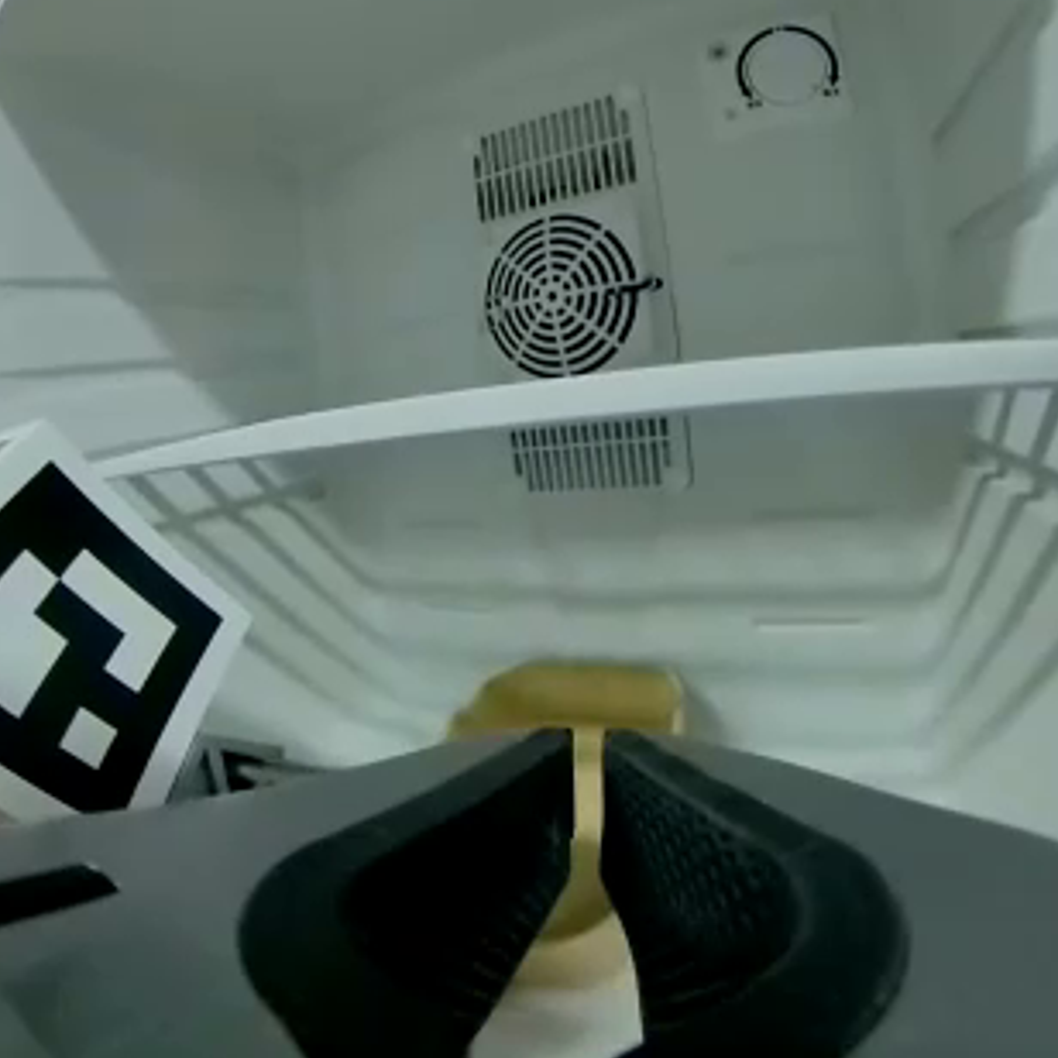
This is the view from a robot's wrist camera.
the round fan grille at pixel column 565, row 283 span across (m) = 0.084
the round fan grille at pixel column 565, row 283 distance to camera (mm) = 247
